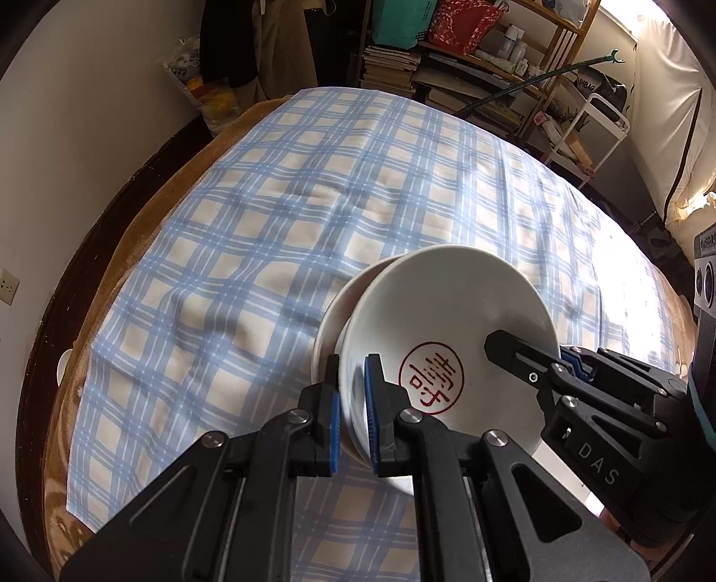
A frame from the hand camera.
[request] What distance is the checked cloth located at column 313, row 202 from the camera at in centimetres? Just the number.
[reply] 25.4
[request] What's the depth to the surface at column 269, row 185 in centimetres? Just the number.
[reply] 26.6
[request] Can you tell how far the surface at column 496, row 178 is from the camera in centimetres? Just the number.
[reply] 30.7
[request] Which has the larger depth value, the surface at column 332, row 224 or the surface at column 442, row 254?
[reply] surface at column 332, row 224
